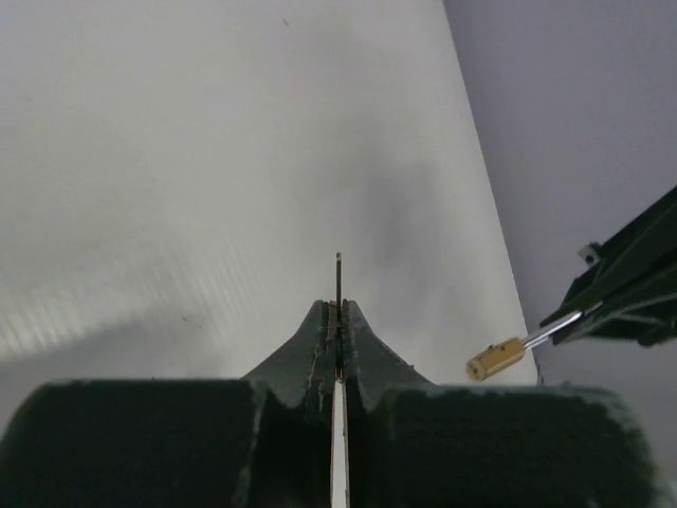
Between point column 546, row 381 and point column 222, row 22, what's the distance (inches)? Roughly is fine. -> 33 inches
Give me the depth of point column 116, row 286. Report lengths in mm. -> Maybe 153 millimeters.
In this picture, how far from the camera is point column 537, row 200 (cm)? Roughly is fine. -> I'd estimate 70 centimeters.
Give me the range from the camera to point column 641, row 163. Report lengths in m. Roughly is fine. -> The camera is 0.61 meters from point column 641, row 163.
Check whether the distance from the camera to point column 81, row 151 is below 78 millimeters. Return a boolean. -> false
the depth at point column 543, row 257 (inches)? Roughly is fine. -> Looks like 29 inches.
